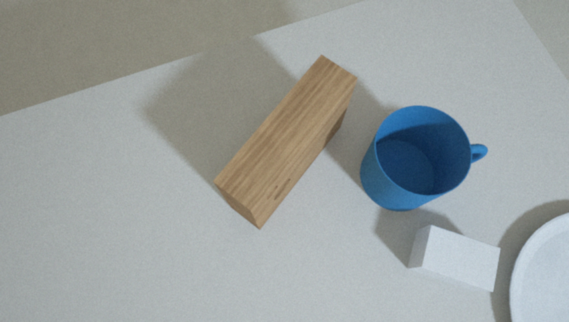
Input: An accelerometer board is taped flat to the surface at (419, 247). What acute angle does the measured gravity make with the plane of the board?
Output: 0 deg
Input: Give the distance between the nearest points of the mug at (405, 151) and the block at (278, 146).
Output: 4 centimetres
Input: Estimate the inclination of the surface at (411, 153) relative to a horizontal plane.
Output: 0 deg
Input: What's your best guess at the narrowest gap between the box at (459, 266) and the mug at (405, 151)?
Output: 2 centimetres
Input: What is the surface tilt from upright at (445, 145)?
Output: 2 deg
